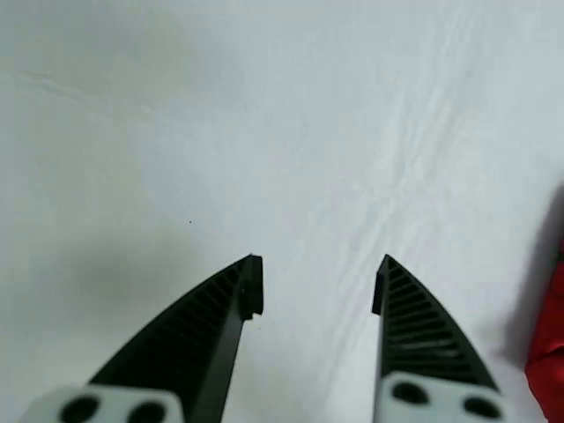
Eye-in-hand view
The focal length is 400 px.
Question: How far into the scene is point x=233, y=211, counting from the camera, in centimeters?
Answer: 23.7 cm

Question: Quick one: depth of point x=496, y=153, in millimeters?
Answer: 220 mm

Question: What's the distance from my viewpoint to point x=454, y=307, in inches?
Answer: 9.4 in

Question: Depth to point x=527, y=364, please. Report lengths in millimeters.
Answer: 241 mm

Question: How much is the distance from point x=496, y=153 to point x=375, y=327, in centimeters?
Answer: 12.1 cm

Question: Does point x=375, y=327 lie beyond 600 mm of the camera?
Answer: no

